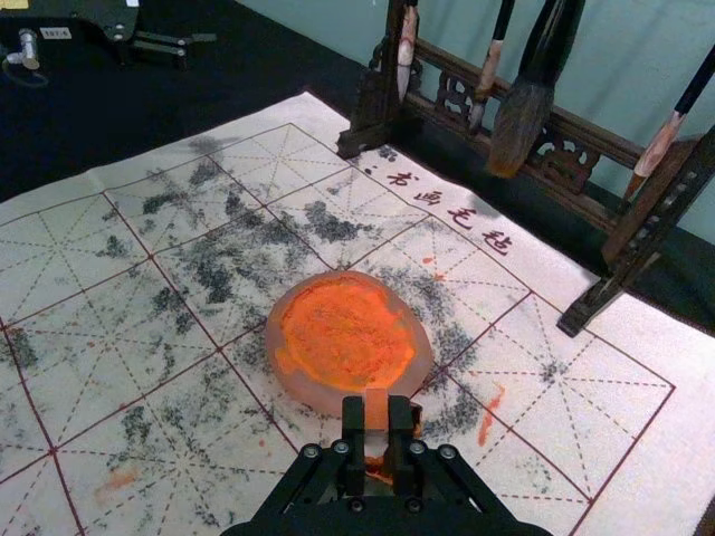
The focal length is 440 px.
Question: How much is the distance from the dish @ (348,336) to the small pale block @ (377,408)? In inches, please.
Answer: About 4.6 inches, straight-line.

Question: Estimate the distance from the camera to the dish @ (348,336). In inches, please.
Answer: The depth is 10.5 inches.

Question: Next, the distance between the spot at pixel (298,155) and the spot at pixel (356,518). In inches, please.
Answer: roughly 14.4 inches

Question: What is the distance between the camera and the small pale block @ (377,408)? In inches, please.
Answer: It's roughly 6.0 inches from the lens.

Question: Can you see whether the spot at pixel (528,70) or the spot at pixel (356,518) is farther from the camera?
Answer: The spot at pixel (528,70) is further.

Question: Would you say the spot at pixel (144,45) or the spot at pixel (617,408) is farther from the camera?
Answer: I think the spot at pixel (144,45).

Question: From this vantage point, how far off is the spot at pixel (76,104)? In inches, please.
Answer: I'd estimate 18.5 inches.

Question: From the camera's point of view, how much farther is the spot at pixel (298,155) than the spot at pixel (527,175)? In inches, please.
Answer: 4.0 inches.

